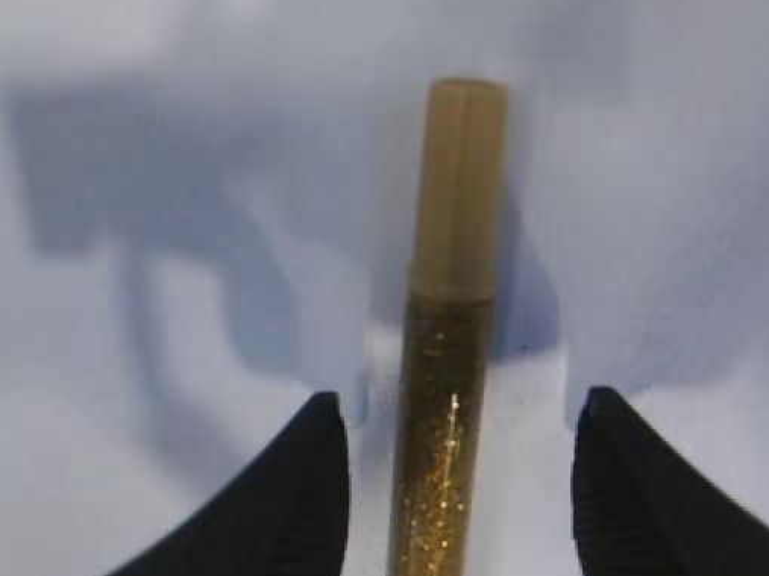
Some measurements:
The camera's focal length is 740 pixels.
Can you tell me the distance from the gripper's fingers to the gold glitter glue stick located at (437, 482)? 0.013 m in a straight line.
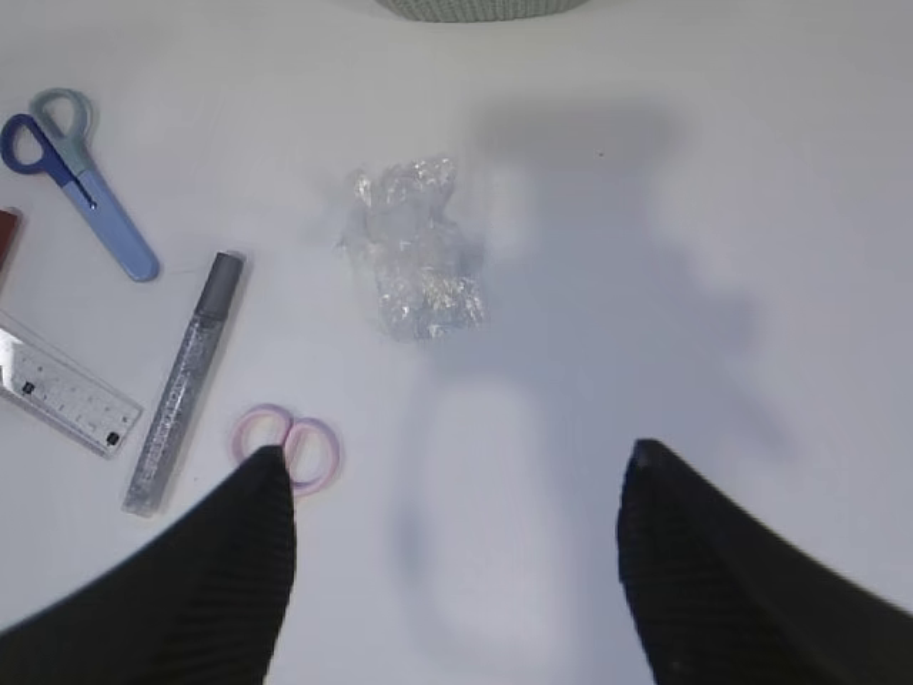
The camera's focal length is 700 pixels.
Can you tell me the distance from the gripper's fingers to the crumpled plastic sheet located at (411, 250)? 0.233 m in a straight line.
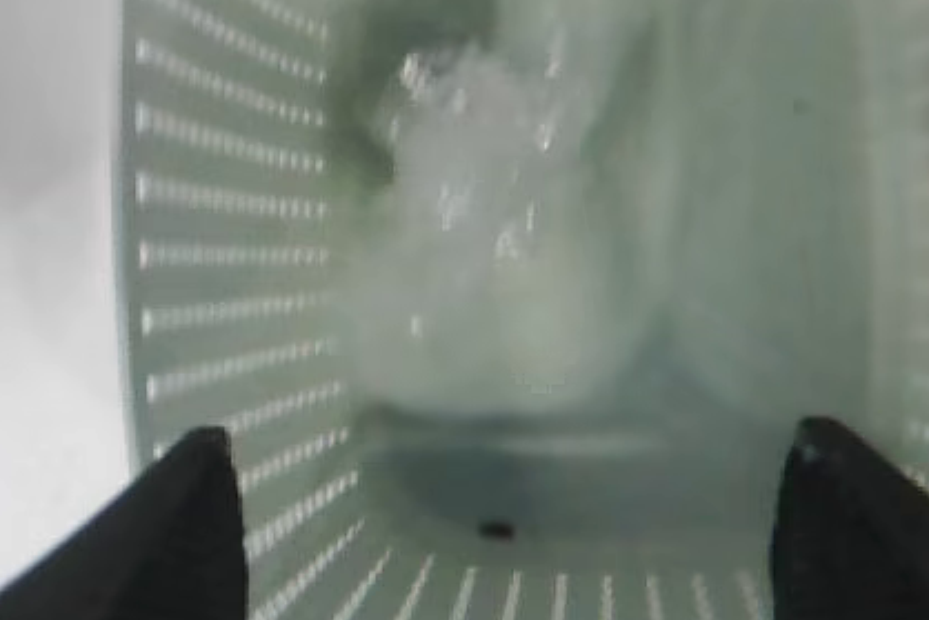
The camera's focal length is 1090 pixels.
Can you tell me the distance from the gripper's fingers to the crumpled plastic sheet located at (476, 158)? 0.138 m in a straight line.
